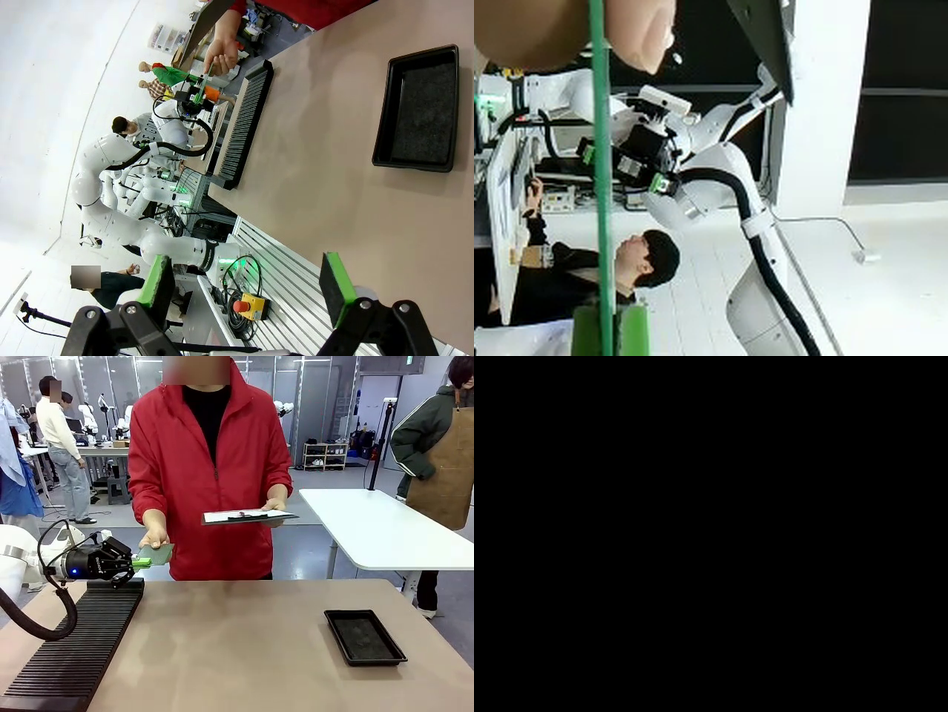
distance camera to point (812, 282)	4.53 metres.
distance camera to point (907, 279)	4.60 metres.
distance camera to point (837, 82)	4.97 metres.
distance camera to point (775, 187)	5.33 metres.
distance camera to point (512, 242)	2.12 metres.
distance camera to point (523, 173)	2.37 metres.
distance from camera to point (748, 310)	1.01 metres.
